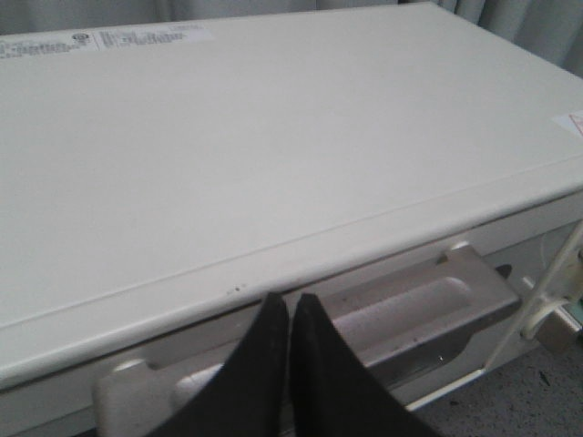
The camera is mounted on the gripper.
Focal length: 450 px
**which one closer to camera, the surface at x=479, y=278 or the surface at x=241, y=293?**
It's the surface at x=241, y=293.

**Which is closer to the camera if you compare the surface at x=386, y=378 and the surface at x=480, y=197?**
Looks like the surface at x=386, y=378.

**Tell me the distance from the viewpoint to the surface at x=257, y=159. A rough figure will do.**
Somewhere near 16 centimetres.

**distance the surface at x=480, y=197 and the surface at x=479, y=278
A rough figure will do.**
Looks like 3 centimetres.

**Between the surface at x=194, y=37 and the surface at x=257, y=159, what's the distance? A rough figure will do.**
~12 centimetres

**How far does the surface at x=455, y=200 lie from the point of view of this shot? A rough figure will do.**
Approximately 16 centimetres.

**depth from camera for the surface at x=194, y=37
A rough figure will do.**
It's 25 centimetres away.

